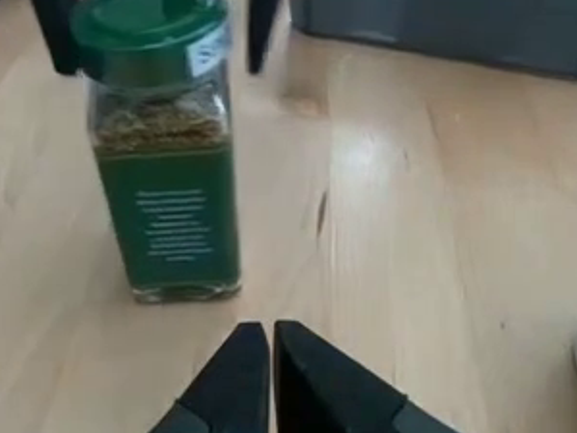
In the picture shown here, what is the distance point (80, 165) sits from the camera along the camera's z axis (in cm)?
29.4

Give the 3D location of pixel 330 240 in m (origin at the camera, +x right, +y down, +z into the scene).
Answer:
(0.016, 0.010, 0.257)

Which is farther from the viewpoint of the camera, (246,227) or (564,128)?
(564,128)

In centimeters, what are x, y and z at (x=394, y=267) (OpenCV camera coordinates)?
(4.0, 2.0, 24.6)

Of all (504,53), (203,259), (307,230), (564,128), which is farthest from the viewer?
(504,53)

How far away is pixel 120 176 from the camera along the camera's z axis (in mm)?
187

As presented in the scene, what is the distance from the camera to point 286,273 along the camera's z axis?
0.802 ft

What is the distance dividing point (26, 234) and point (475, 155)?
20.3 cm

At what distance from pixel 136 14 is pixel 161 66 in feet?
0.07

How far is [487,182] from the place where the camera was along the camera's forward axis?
28.1 centimetres

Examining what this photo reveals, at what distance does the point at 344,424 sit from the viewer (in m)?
0.07

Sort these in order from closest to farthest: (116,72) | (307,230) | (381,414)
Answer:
(381,414)
(116,72)
(307,230)

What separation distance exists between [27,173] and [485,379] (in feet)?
0.72

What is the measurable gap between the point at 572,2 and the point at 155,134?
22.4cm

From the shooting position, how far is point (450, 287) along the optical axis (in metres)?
0.24

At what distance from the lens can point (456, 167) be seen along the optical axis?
28.9 cm

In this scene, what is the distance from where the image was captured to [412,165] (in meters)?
0.29

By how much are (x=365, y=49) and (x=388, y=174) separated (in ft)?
0.36

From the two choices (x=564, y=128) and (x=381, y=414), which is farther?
(x=564, y=128)

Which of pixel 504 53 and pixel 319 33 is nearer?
pixel 504 53

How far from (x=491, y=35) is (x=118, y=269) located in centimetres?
21.9

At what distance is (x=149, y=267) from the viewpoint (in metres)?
0.21

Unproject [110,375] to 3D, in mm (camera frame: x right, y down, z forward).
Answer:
(-62, 55, 210)
